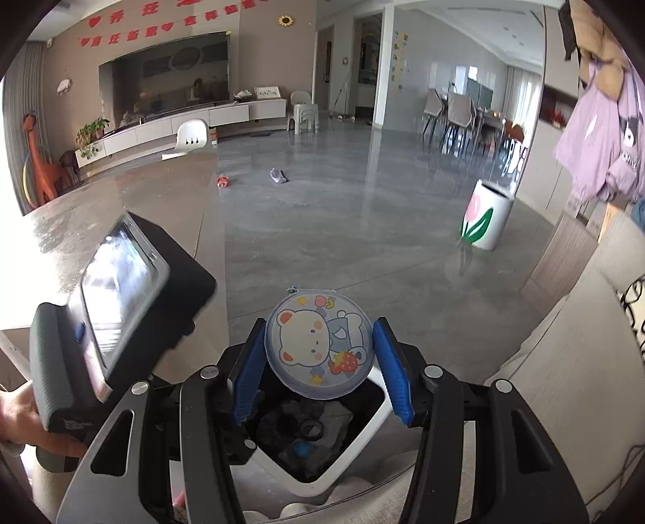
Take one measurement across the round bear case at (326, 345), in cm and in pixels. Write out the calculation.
Physical size ≈ 4.9 cm
Endpoints: (264, 342), (373, 348)
Apparent size = √((373 - 264)² + (348 - 342)²) = 109 px
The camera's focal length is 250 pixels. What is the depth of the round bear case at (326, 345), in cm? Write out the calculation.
Depth = focal length · physical size / apparent size = 250 · 4.9 / 109 = 11.2 cm
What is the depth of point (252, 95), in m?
2.338
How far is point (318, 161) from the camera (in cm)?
188.2
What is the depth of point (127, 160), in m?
2.132
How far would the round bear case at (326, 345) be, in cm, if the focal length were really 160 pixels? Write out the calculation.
Depth = focal length · physical size / apparent size = 160 · 4.9 / 109 = 7.2 cm
